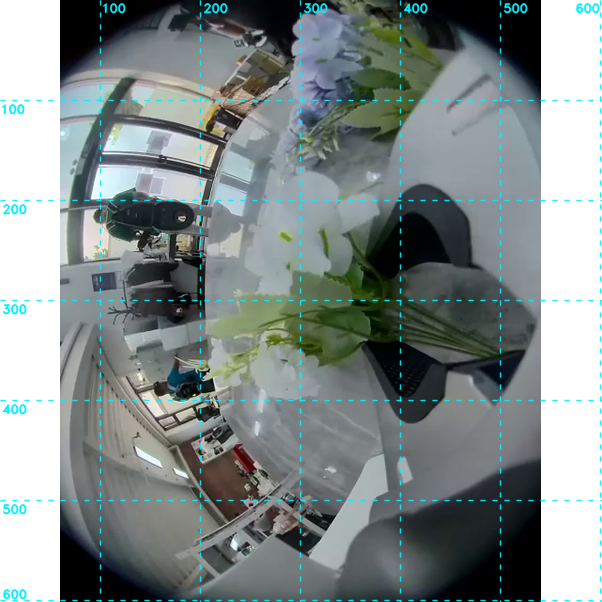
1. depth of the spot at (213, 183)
2.08 m.
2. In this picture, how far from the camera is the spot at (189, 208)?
1.12 m.
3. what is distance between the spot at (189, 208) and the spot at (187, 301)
1.43 m.
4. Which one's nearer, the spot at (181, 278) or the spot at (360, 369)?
The spot at (360, 369).
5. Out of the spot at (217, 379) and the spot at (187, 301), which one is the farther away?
The spot at (187, 301).
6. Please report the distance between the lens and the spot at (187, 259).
2.01 m.
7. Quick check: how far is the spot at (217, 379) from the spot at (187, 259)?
2.44 m.
